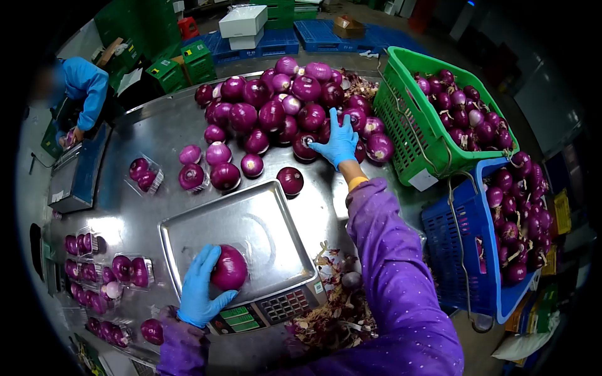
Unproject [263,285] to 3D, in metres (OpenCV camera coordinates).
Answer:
(-0.097, 0.213, 0.361)

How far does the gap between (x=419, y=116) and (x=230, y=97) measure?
1.830 ft

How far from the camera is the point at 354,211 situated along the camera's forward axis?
0.364 metres

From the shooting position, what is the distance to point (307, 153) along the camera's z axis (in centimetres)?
58.5

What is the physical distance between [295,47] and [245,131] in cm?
221.5

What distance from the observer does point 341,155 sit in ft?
1.479

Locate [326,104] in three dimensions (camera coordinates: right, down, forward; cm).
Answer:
(5.5, -25.6, 57.8)

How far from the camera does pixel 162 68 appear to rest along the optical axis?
3.337 feet

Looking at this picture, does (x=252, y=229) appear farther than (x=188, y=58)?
No

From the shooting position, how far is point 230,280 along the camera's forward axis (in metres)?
0.301

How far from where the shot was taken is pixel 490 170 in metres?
0.409

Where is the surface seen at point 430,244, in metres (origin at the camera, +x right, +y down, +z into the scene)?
(0.398, 0.197, 0.522)

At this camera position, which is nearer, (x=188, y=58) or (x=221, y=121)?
(x=221, y=121)

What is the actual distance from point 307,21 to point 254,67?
1.698m

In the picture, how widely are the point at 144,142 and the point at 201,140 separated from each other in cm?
33.1

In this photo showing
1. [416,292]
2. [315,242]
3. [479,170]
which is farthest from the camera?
[315,242]

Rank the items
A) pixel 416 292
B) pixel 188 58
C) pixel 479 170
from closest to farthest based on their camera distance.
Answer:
1. pixel 416 292
2. pixel 479 170
3. pixel 188 58

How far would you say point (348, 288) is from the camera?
446mm

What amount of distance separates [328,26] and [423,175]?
10.815ft

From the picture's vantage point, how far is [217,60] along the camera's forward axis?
1.971 metres

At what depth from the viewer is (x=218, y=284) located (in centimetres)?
29.4

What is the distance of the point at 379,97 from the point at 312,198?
1.432ft
